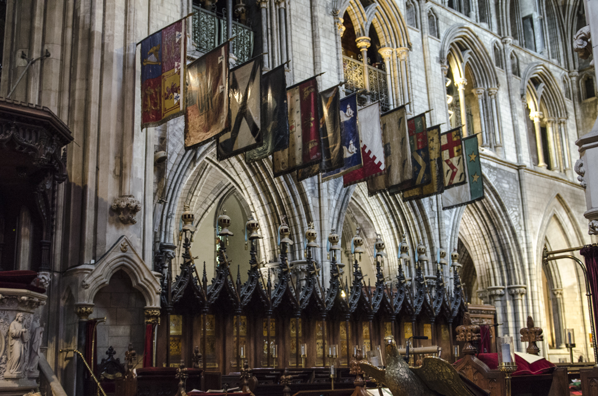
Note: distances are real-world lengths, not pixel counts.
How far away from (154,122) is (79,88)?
4.49 feet

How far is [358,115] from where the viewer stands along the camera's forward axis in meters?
14.5

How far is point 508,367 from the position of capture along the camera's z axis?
6008 mm

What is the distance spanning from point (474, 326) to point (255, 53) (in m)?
11.3

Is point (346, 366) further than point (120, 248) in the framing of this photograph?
Yes

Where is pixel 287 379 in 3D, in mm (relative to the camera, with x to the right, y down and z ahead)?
(-163, 2474, 9227)

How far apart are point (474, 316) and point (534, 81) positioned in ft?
35.7

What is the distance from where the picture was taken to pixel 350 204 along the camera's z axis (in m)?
20.5

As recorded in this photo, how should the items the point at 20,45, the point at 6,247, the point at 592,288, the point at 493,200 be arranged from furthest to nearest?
the point at 493,200
the point at 20,45
the point at 6,247
the point at 592,288

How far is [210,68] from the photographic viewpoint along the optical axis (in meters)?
11.2

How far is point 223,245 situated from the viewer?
12.6 meters

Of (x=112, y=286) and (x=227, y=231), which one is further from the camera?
(x=227, y=231)

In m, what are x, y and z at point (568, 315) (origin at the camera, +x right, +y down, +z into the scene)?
(9.67, 4.24, 24.38)

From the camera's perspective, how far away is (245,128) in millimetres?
11789

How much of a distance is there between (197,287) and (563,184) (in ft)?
56.9

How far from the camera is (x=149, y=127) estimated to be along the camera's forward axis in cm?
1104

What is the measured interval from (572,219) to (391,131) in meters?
12.5

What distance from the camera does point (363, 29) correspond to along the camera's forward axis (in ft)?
62.7

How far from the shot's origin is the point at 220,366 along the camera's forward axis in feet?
39.8

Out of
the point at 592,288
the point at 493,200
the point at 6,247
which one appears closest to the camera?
the point at 592,288

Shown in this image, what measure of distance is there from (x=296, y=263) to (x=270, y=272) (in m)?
1.00

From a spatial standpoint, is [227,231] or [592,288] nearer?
[592,288]

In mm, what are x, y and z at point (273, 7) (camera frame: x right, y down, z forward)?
(-619, -4716, 16750)
